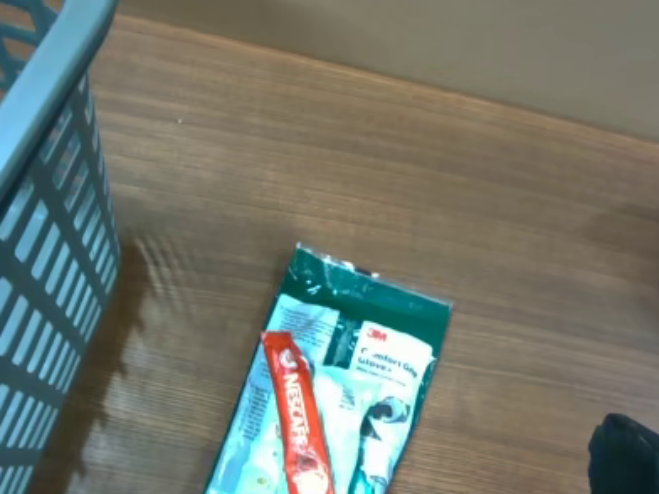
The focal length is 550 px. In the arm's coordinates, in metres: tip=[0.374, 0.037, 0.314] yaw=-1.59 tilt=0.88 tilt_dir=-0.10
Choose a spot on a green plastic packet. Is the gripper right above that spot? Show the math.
Green plastic packet: pixel (365, 325)
Where the gripper would land: (260, 485)
Gap right in the picture ≈ 0.079 m
Gap up in the picture ≈ 0.120 m
Picture right, in the arm's axes = (cos(yaw), sin(yaw)) = (cos(-1.59), sin(-1.59)) = (-0.019, -1.000)
Picture up, in the arm's axes = (-sin(yaw), cos(yaw)) = (1.000, -0.019)
Move = gap right * picture right + gap up * picture up = 0.079 * (-0.019, -1.000) + 0.120 * (1.000, -0.019) = (0.118, -0.081) m
Target = tip + move = (0.374, 0.037) + (0.118, -0.081) = (0.492, -0.044) m
Length of the move = sqrt(0.118^2 + (-0.081)^2) = 0.143 m
Lined up (within 0.02 m)? 0.143 >= 0.02, so no
